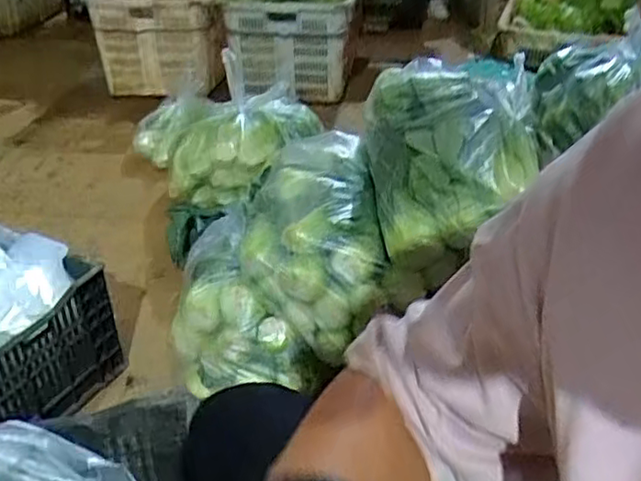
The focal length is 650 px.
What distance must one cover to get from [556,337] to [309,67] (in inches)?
85.15

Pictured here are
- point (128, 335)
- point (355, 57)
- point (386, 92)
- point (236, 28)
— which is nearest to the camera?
point (386, 92)

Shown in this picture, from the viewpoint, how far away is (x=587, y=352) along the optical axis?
0.854 feet

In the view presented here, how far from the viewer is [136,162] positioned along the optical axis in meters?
1.909

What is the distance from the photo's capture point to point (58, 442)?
59.8 cm

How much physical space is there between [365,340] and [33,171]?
1.820 meters

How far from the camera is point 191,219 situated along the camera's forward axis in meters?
1.441

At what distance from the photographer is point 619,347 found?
0.255 m

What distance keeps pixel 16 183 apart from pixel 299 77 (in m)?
1.007

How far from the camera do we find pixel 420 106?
0.933 m

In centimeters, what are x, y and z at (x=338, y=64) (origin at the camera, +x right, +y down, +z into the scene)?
(6.4, -63.1, 235.3)

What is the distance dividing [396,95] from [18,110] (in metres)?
1.708

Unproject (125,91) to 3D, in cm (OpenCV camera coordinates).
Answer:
(-72.5, -55.5, 242.9)

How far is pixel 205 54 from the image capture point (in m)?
2.591

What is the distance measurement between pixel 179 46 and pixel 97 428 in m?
1.909

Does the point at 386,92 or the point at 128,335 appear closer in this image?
the point at 386,92

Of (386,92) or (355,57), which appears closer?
(386,92)

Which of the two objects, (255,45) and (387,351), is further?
(255,45)

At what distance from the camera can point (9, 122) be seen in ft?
6.898

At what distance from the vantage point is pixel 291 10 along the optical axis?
2.252 metres

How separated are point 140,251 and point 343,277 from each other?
0.806 meters

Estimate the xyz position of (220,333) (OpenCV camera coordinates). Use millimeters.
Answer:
(-153, 144, 1002)

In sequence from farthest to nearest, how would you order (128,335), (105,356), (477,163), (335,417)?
(128,335) > (105,356) > (477,163) > (335,417)
